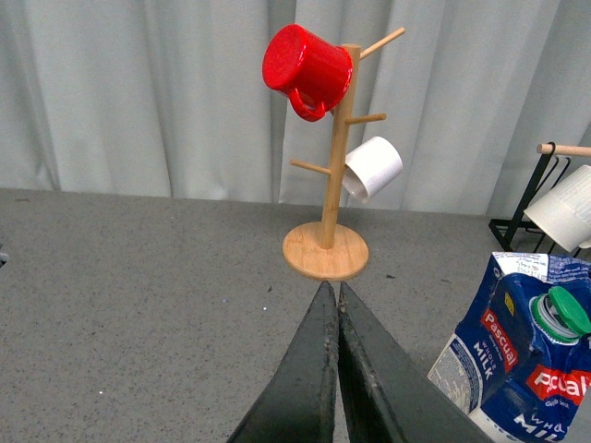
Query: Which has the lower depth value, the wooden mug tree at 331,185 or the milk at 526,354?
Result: It's the milk.
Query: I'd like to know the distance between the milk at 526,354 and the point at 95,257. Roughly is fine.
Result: roughly 525 millimeters
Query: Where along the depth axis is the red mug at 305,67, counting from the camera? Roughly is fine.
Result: It's roughly 352 millimeters from the lens.
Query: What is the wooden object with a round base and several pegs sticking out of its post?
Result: It is a mug tree, a stand for hanging mugs.
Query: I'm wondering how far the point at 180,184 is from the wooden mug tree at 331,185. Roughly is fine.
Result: My estimate is 317 millimeters.
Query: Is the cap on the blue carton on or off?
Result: The cap is on the carton.
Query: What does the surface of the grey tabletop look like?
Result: It is covered in fine, dark speckles.
